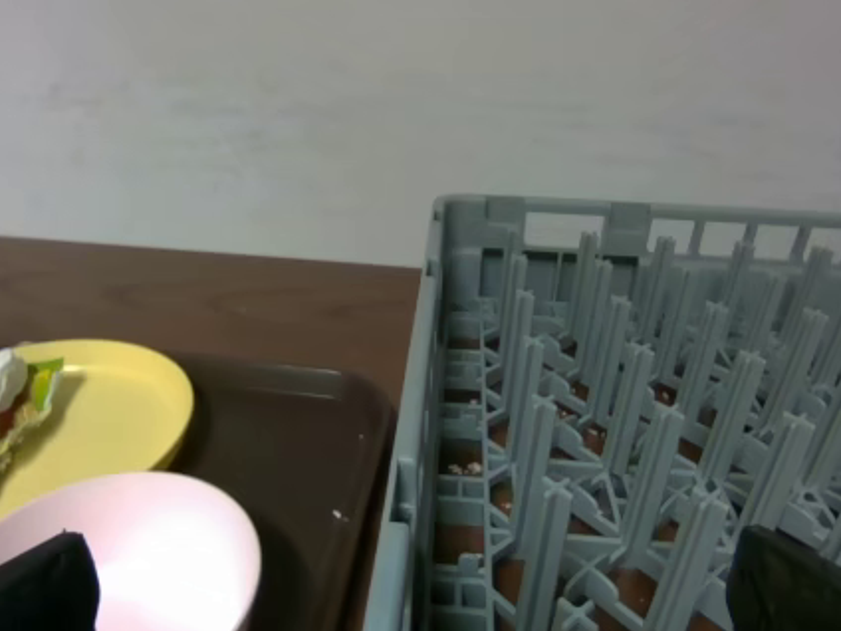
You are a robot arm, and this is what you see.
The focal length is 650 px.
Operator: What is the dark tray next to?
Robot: The dark tray is next to the grey dish rack with upright pegs.
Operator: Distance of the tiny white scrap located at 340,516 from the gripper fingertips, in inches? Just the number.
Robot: 9.7
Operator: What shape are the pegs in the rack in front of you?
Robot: The pegs are long, thin and upright, with ridged sides.
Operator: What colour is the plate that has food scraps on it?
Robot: Yellow.
